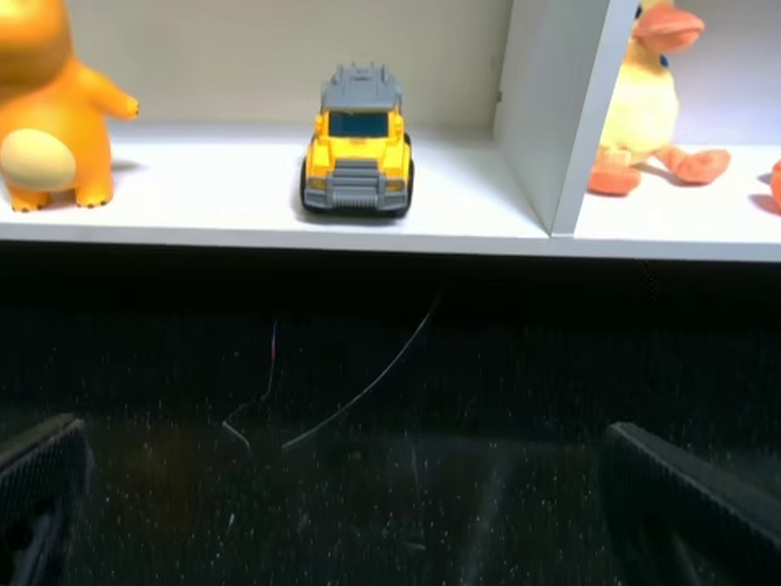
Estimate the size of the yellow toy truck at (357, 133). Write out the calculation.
True size ≈ 8.2 cm
Endpoints: (357, 65), (357, 212)
Size in pixels = 212 - 65 = 147 px
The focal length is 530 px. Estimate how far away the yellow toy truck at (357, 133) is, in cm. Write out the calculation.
Depth = focal length × true size / size in pixels = 530 × 8.2 / 147 = 29.6 cm
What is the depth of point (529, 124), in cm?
33.9
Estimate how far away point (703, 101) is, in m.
0.42
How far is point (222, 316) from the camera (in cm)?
38.6
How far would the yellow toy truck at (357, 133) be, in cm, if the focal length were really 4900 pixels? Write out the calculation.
Depth = focal length × true size / size in pixels = 4900 × 8.2 / 147 = 273.3 cm
